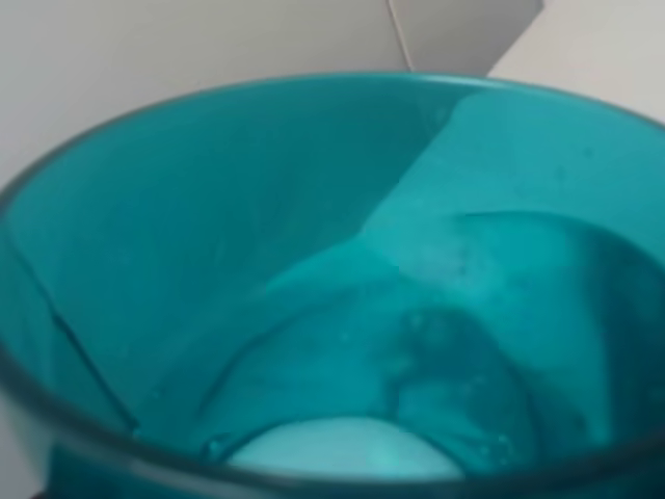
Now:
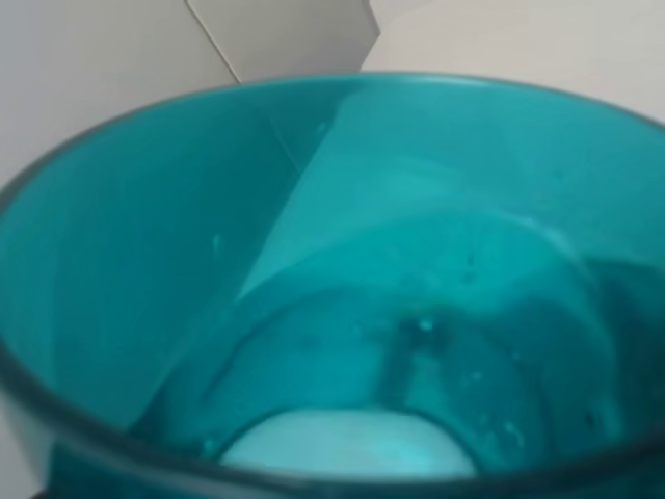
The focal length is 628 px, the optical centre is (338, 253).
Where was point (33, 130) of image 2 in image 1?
[193, 30]
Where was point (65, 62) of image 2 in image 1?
out of view
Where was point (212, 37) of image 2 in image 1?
out of view
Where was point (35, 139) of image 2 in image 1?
[193, 40]
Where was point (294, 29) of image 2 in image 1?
out of view
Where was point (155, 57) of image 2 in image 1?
out of view
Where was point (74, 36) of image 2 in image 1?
out of view
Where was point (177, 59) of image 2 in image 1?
out of view
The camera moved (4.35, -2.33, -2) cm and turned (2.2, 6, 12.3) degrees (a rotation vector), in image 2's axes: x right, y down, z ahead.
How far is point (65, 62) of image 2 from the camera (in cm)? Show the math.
Same point in image 1: out of view, so can't triangulate
Estimated depth ≈ 50.4 cm
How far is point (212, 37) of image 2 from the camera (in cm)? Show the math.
Same point in image 1: out of view, so can't triangulate
Estimated depth ≈ 60.5 cm
